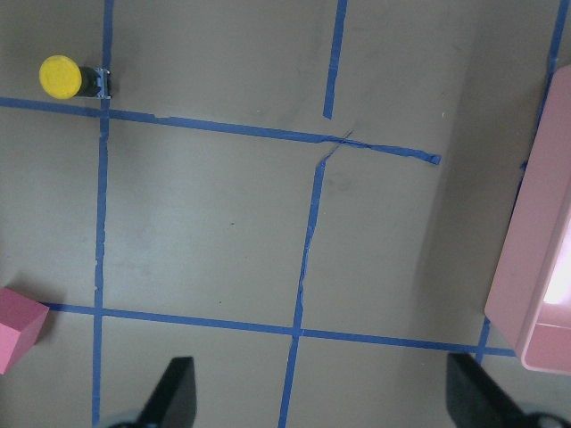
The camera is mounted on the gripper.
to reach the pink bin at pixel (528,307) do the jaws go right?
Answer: Yep
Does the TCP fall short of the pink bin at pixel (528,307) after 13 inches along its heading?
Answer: Nope
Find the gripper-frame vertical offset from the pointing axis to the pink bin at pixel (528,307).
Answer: Down 2.4 inches
